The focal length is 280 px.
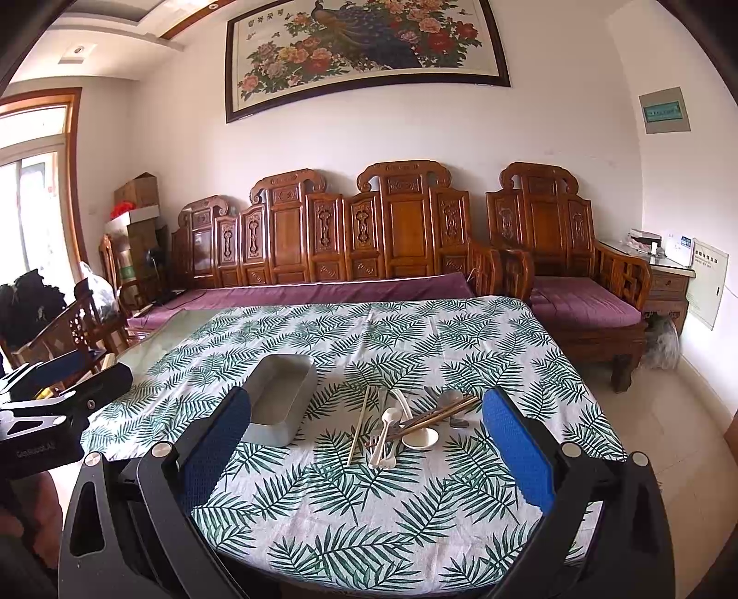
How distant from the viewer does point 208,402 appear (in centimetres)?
52.2

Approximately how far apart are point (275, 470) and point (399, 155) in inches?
61.44

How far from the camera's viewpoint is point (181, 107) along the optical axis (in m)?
1.422

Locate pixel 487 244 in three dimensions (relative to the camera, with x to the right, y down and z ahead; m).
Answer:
(0.518, -0.284, 1.122)

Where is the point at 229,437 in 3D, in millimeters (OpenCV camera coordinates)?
(-52, 48, 91)

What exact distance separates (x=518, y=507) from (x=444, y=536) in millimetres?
106

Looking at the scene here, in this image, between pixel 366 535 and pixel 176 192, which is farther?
pixel 176 192

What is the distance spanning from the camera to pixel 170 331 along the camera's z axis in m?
0.879

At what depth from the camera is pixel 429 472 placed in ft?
1.143

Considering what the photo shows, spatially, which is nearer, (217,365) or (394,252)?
(217,365)

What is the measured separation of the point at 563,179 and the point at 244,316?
5.849 feet

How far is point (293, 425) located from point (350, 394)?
138mm

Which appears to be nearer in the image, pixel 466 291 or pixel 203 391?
pixel 203 391

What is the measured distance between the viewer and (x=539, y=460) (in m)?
0.067

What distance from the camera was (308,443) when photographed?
42.1 cm

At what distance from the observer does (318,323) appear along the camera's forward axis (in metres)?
0.836

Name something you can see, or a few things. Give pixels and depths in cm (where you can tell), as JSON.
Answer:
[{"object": "long carved wooden bench", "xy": [369, 231], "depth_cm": 152.1}, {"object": "leaf-print tablecloth", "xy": [415, 332], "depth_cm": 73.5}, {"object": "matching armchair", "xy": [568, 258], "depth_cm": 131.1}, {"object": "big framed peacock-and-peony painting", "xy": [365, 51]}]

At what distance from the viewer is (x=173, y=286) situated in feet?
5.924
